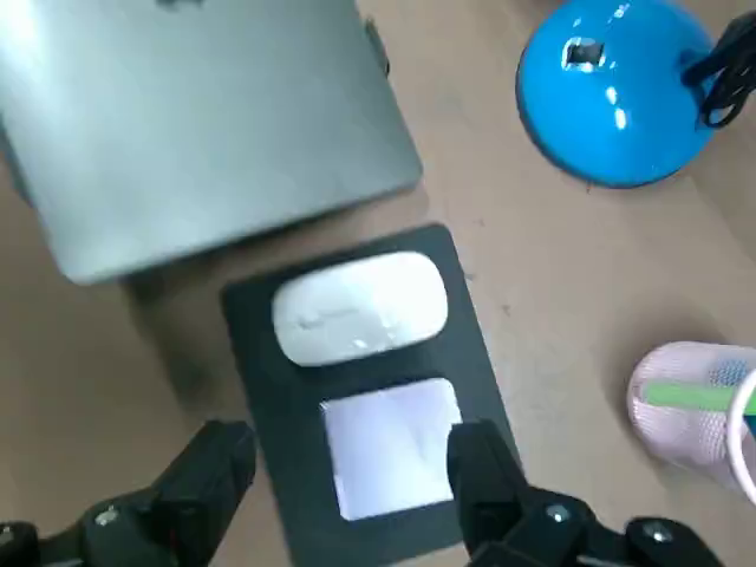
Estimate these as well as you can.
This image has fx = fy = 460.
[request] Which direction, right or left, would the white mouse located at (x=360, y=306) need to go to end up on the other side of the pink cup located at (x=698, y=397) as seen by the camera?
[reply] Right.
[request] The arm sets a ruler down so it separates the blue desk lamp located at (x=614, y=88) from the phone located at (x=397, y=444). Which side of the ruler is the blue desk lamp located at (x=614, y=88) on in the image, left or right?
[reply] Right.
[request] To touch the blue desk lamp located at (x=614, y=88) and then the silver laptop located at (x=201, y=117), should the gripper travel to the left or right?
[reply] Left.
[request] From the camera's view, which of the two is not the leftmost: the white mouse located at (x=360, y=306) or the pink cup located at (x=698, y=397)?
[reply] The pink cup.
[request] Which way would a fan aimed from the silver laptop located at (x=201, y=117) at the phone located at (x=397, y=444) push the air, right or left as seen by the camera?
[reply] Right.
